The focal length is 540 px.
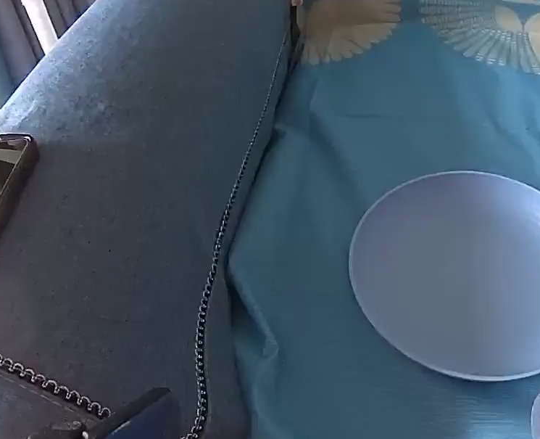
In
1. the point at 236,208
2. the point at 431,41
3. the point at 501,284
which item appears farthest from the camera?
the point at 431,41

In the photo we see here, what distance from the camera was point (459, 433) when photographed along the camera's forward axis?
1.042 feet

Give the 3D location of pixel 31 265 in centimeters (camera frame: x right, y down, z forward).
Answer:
(-12.9, 2.2, 27.0)

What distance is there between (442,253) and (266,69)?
26.8cm

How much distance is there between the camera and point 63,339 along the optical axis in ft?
0.836

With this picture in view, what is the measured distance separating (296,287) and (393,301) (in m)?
0.076

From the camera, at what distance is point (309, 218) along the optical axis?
0.467m

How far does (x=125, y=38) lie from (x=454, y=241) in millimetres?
316

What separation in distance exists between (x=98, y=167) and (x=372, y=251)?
0.212 m

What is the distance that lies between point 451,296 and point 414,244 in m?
0.055

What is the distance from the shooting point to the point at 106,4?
470mm

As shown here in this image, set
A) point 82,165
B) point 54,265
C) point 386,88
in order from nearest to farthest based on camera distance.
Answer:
1. point 54,265
2. point 82,165
3. point 386,88

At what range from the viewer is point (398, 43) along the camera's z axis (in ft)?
2.113

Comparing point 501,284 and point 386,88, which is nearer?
point 501,284

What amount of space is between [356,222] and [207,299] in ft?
0.500

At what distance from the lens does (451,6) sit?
2.148ft

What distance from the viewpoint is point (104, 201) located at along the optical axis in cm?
31.1

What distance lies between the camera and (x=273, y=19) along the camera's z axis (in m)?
0.581

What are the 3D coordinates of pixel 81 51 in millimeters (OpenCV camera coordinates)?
(-155, -136, 405)

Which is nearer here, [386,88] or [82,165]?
[82,165]

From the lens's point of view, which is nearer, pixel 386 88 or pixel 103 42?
pixel 103 42

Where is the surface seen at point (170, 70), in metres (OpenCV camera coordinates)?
(-0.079, -0.115, 0.406)

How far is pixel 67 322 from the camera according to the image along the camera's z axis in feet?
0.856
